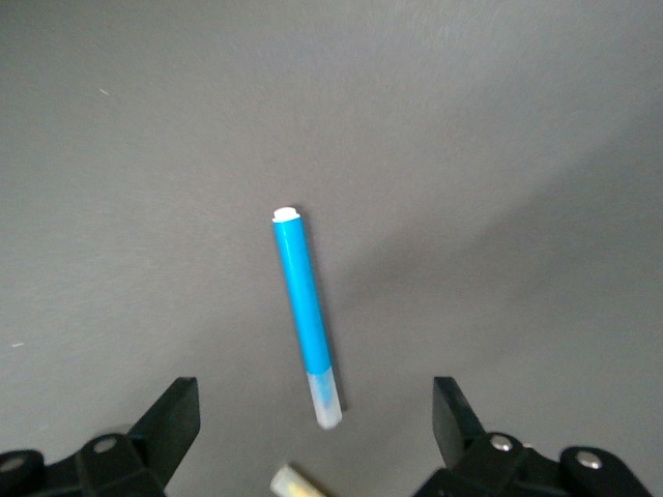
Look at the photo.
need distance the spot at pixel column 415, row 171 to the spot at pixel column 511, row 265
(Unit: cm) Just about 7.8 centimeters.
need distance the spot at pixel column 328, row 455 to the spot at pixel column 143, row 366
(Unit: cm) Just about 12.9 centimeters.
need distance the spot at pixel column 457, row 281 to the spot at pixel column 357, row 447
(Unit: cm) Just about 12.3 centimeters.
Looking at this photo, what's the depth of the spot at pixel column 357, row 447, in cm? 25.2 centimeters or so.
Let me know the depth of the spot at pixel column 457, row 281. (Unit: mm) Somewhere near 232 millimeters.
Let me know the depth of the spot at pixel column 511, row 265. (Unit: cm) It's about 23.0 centimeters away.
